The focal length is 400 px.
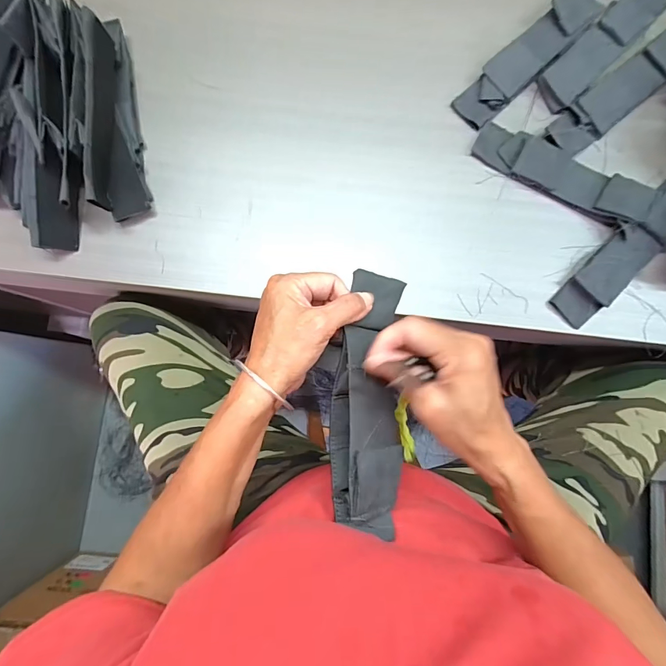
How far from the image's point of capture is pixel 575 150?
45.0 centimetres

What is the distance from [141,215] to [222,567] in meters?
0.367

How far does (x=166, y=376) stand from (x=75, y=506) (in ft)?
2.877

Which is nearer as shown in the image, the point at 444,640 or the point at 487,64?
the point at 444,640

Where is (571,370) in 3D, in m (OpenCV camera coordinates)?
(0.332, 0.054, 0.558)

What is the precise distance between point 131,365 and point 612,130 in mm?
613

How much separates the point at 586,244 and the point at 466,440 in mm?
325

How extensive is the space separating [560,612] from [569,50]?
1.825 ft

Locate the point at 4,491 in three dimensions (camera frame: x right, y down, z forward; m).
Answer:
(-0.709, 0.343, 0.844)

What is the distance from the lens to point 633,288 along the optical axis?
0.446 m

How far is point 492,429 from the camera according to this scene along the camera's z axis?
0.266m

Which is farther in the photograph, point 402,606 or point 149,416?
point 149,416

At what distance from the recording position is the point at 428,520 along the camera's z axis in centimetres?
33.2

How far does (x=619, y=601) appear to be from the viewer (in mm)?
276

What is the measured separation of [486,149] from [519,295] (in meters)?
0.171

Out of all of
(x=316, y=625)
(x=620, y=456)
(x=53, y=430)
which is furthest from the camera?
(x=53, y=430)

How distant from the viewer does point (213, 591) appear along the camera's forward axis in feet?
0.700

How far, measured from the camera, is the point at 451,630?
209 millimetres

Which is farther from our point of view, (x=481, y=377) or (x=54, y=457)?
(x=54, y=457)

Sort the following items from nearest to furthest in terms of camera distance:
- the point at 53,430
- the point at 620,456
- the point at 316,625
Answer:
the point at 316,625 → the point at 620,456 → the point at 53,430

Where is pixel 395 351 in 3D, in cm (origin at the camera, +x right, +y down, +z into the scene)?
(4.3, 1.4, 27.8)

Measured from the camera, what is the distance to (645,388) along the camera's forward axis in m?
0.474

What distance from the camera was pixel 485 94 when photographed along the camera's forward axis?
45.8cm
